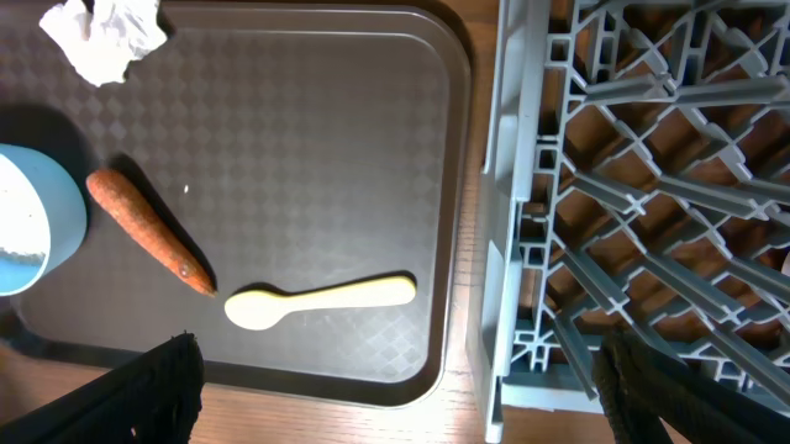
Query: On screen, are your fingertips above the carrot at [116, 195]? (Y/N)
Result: N
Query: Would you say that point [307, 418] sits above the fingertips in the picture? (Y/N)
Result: N
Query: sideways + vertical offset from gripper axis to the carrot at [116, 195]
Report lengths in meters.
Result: left 0.206 m, then down 0.035 m
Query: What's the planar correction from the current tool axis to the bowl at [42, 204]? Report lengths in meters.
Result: left 0.253 m, then down 0.037 m
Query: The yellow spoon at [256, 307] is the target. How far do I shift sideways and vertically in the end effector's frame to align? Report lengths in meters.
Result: left 0.111 m, then down 0.128 m
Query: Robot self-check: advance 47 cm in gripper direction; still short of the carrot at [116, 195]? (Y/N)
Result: N
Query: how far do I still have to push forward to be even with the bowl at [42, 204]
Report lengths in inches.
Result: 7.5 in
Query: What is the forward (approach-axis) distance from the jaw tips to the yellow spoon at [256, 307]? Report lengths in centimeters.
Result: 19.3 cm
